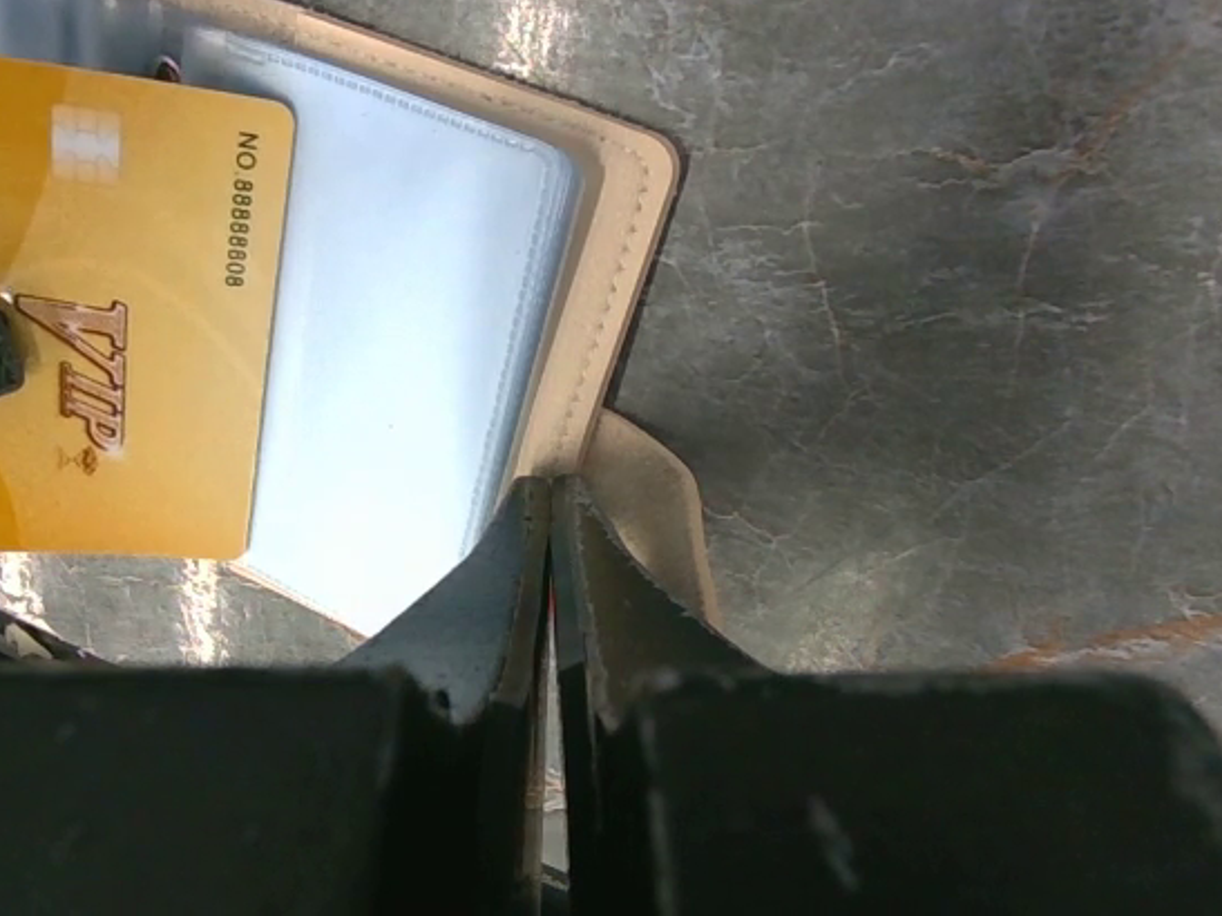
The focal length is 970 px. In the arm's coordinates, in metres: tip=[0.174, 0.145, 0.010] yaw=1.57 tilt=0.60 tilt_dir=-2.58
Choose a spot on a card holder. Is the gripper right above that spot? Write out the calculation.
Card holder: at (430, 195)
Where the gripper would land: (563, 481)
Error right in the image: about -0.019 m
Error up in the image: about 0.045 m
Image right, in the arm's axes = (cos(yaw), sin(yaw)) = (cos(1.57), sin(1.57)) = (0.001, 1.000)
Image up, in the arm's axes = (-sin(yaw), cos(yaw)) = (-1.000, 0.001)
Move = error right * image right + error up * image up = -0.019 * (0.001, 1.000) + 0.045 * (-1.000, 0.001) = (-0.045, -0.019) m
Goal = tip + move = (0.174, 0.145) + (-0.045, -0.019) = (0.129, 0.126) m
Distance to move = sqrt((-0.045)^2 + (-0.019)^2) = 0.049 m
Lined up (within 0.02 m)? 0.049 >= 0.02, so no
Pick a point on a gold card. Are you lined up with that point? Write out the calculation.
Gold card: at (74, 188)
Where the gripper would land: (563, 481)
Error right in the image: about -0.067 m
Error up in the image: about 0.047 m
Image right, in the arm's axes = (cos(yaw), sin(yaw)) = (cos(1.57), sin(1.57)) = (0.001, 1.000)
Image up, in the arm's axes = (-sin(yaw), cos(yaw)) = (-1.000, 0.001)
Move = error right * image right + error up * image up = -0.067 * (0.001, 1.000) + 0.047 * (-1.000, 0.001) = (-0.047, -0.067) m
Goal = tip + move = (0.174, 0.145) + (-0.047, -0.067) = (0.127, 0.078) m
Distance to move = sqrt((-0.047)^2 + (-0.067)^2) = 0.082 m
Lined up (within 0.02 m)? 0.082 >= 0.02, so no
